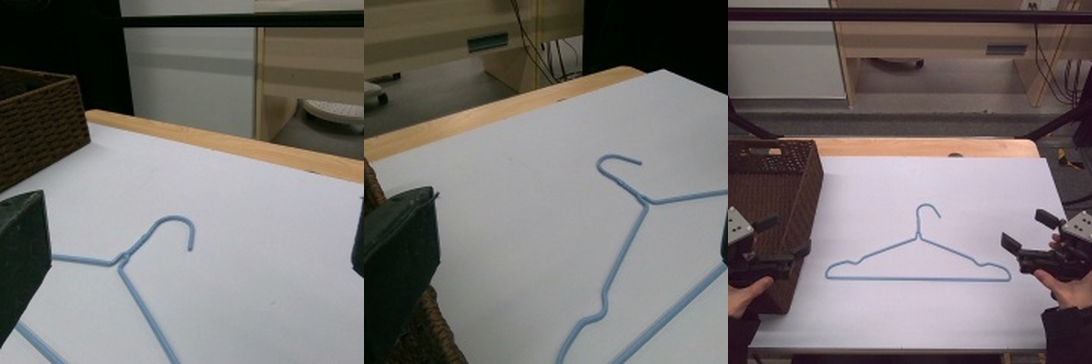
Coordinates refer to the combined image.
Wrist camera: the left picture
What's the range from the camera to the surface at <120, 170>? 50 centimeters
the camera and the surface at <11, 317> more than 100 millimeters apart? no
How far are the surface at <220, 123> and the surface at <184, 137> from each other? 108 centimeters
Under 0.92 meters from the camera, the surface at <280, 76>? no
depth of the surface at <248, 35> 138 centimeters
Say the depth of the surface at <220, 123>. 165 centimeters
